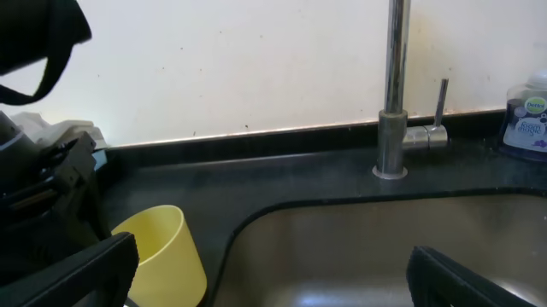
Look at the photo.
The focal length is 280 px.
Input: In the camera image, if the gripper moves a little to the right, is it moving away from or toward the faucet @ [399, 137]?
Options: away from | toward
Output: toward
Input: In standard image pixel coordinates, would the check x(the faucet @ [399, 137]) < x(the yellow cup @ [177, 286]) pass?
Options: yes | no
Output: no
Input: To hold on to the yellow cup @ [177, 286] for as long as possible while panning, which way should the camera go, right or left?
Options: left | right
Output: left
